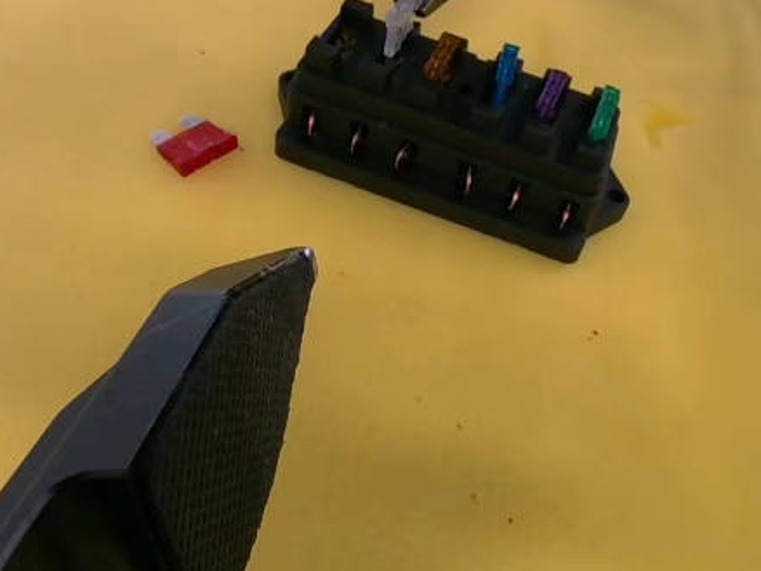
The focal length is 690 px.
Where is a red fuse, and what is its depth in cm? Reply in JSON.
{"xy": [197, 146], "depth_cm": 19.7}
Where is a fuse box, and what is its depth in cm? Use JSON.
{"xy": [447, 132], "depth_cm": 18.8}
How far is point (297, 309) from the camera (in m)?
0.094
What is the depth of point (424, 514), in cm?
14.9
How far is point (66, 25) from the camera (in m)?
0.227
